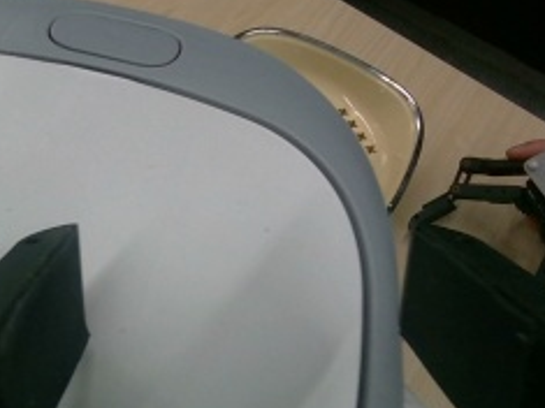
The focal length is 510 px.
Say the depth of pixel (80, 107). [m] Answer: Roughly 0.14 m
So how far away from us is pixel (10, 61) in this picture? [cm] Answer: Roughly 14 cm
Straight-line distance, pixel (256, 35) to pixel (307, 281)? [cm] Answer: Roughly 26 cm
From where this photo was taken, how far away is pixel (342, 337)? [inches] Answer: Roughly 5 in
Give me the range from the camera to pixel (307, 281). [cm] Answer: Roughly 13 cm
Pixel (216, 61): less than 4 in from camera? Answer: No
